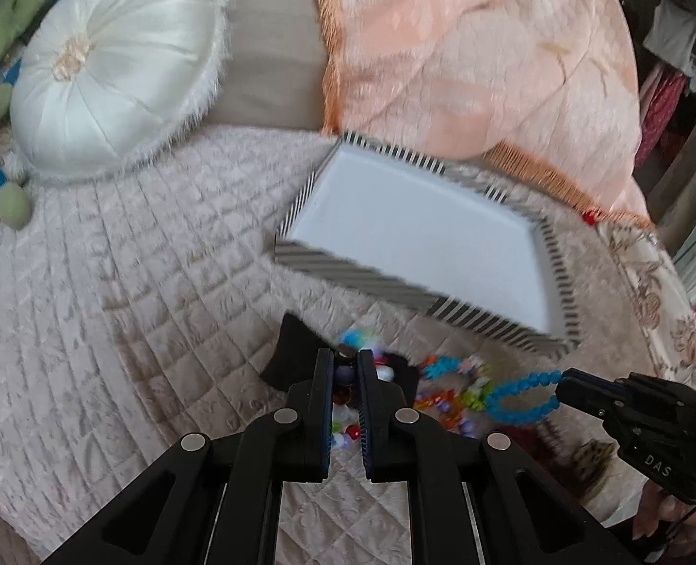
The depth of the spot at pixel column 412, row 47 is 32.6 cm.
Straight-line distance, the spot at pixel column 292, row 342 to the spot at pixel column 304, row 104: 41.6 cm.
From the camera's viewpoint, the closer of the spot at pixel column 317, row 264 and the spot at pixel column 235, row 65 is the spot at pixel column 317, row 264.
Along the camera's viewing axis, the spot at pixel column 185, row 56 is 24.6 cm out.
Measured from the camera, the spot at pixel column 294, row 461 is 6.3 cm away.
